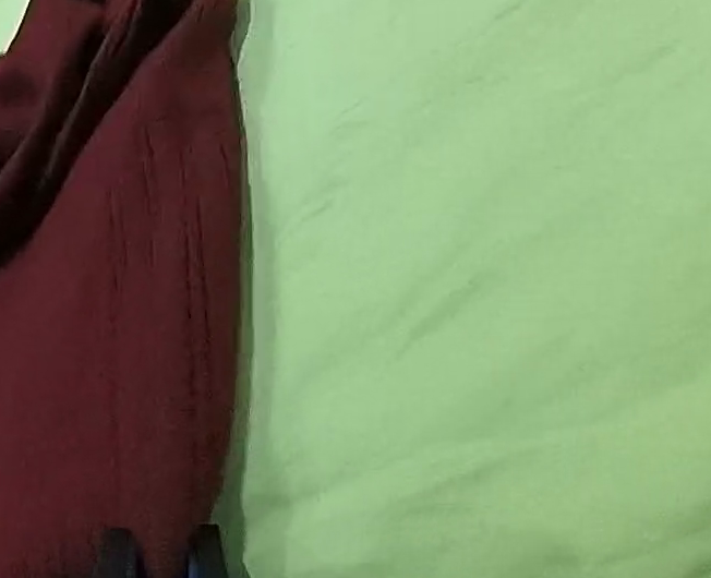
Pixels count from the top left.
Query: Find the depth of pixel x=435, y=429. In cm, please. Leave out the unit.
Result: 10.7
Query: which is deeper pixel x=365, y=481 or pixel x=456, y=7
Result: pixel x=456, y=7
Query: How far does the camera sit from pixel x=209, y=168? In cm, please. Leave out the unit.
Result: 17.6
